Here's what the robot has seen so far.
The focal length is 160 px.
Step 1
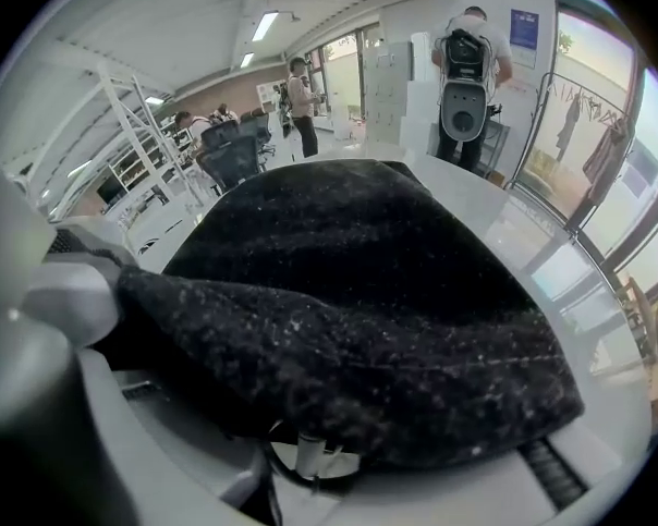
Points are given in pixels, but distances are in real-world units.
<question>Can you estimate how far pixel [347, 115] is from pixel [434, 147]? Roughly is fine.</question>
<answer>~2.3 m.</answer>
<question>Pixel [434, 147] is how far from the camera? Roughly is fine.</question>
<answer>~1.6 m.</answer>
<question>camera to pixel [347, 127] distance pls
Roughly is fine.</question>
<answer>~3.1 m.</answer>
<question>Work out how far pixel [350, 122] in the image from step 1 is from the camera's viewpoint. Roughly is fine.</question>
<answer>~3.0 m.</answer>
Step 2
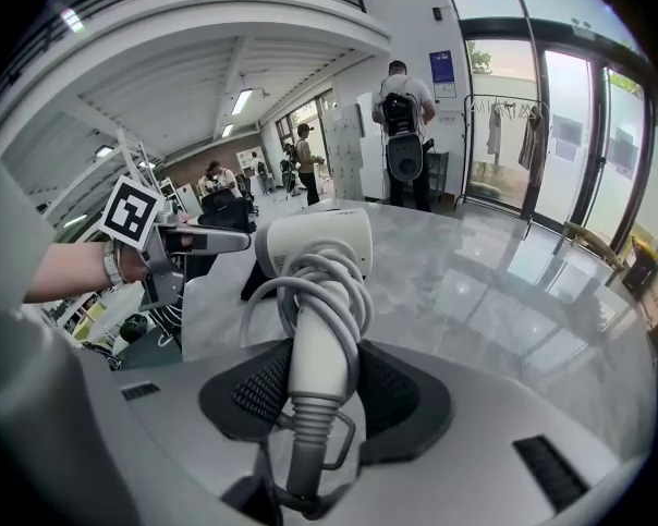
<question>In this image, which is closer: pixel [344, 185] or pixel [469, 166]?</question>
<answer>Pixel [469, 166].</answer>
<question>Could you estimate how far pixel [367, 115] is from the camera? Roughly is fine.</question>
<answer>~1.9 m.</answer>
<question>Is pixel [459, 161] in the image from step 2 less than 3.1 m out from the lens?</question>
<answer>Yes.</answer>
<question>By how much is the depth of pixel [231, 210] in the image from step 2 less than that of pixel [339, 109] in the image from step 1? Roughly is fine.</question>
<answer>1.3 m.</answer>
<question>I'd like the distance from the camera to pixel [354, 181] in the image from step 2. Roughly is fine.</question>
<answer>~2.8 m.</answer>
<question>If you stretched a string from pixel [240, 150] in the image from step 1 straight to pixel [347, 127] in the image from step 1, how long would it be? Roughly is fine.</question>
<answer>~3.1 m.</answer>
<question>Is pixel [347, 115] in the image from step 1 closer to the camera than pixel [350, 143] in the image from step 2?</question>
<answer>No.</answer>
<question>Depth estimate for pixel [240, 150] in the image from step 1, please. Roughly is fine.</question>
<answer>~1.1 m.</answer>
